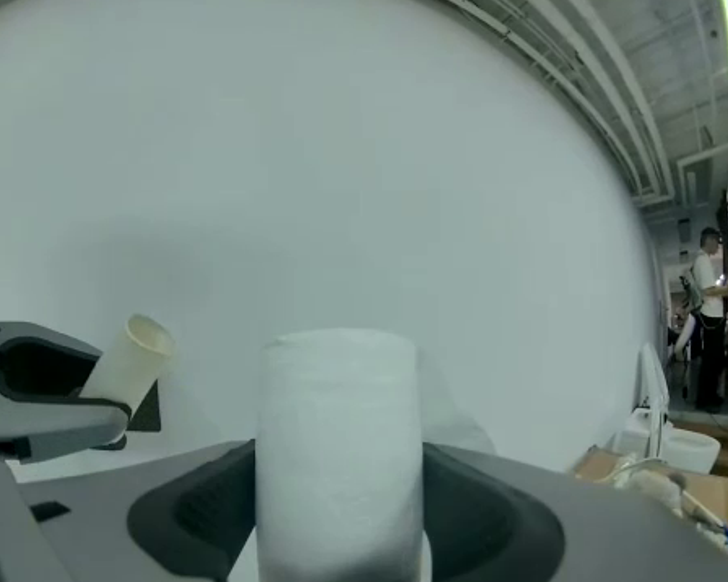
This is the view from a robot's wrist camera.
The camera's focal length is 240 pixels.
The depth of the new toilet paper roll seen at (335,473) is 0.07 metres.
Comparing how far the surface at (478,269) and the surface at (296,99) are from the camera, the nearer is the surface at (296,99).
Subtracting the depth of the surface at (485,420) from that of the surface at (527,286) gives 0.12 metres.
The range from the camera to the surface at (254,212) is 0.31 metres.
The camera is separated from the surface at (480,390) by 0.42 metres.
